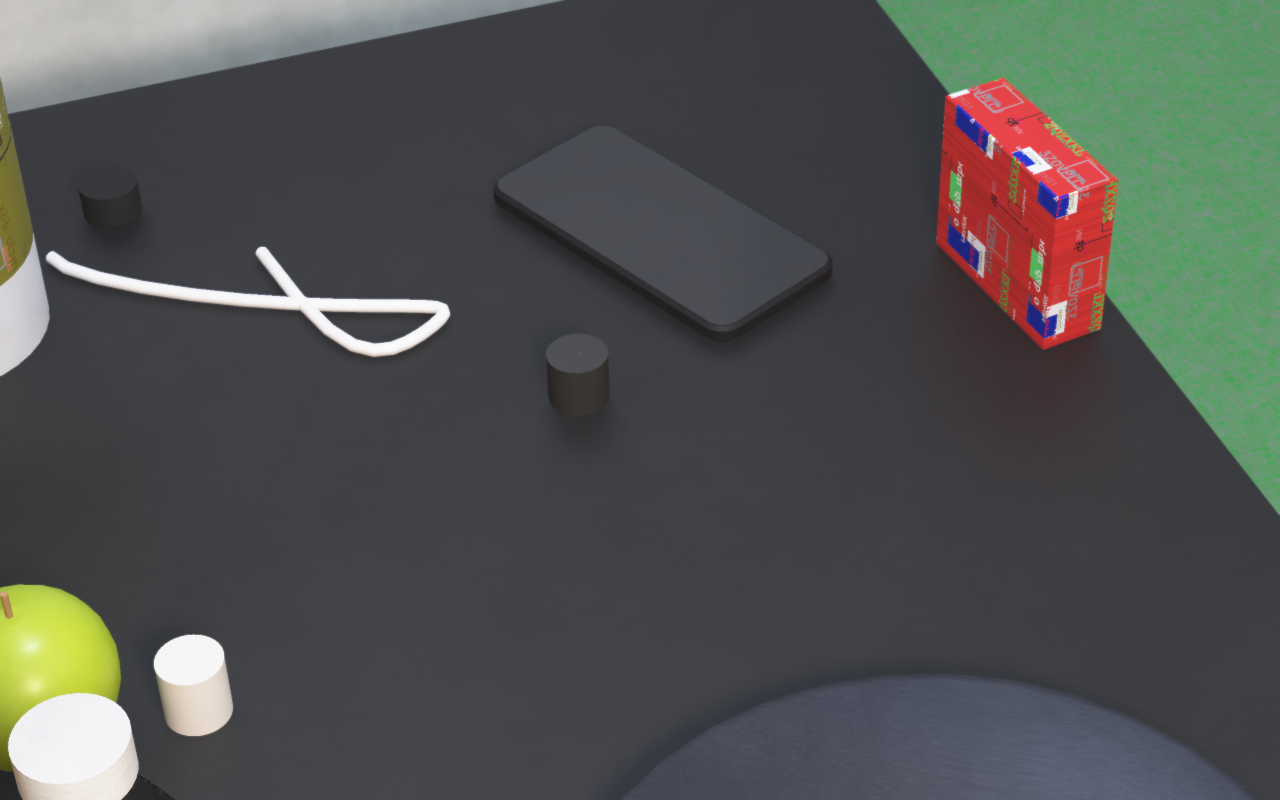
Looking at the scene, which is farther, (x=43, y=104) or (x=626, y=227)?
(x=43, y=104)

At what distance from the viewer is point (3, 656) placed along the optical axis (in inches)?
34.22

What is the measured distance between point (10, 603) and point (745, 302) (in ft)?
1.094

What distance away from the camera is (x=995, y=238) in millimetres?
1067

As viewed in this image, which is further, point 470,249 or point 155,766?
point 470,249

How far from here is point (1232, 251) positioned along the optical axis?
2.546 m

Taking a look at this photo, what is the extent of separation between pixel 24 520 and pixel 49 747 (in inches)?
14.03

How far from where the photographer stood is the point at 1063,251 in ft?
3.386

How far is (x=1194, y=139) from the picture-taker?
268.7cm

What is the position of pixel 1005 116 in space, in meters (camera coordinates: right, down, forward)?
(0.144, -0.112, 1.055)

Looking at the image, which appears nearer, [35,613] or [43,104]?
[35,613]

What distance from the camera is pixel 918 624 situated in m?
0.948

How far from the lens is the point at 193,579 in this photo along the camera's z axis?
974mm

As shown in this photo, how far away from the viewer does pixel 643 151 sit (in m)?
1.158

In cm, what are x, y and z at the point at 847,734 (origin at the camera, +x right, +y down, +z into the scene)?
(6.9, 11.1, 88.6)

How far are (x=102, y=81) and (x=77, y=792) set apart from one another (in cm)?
79.8

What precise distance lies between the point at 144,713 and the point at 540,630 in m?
0.141
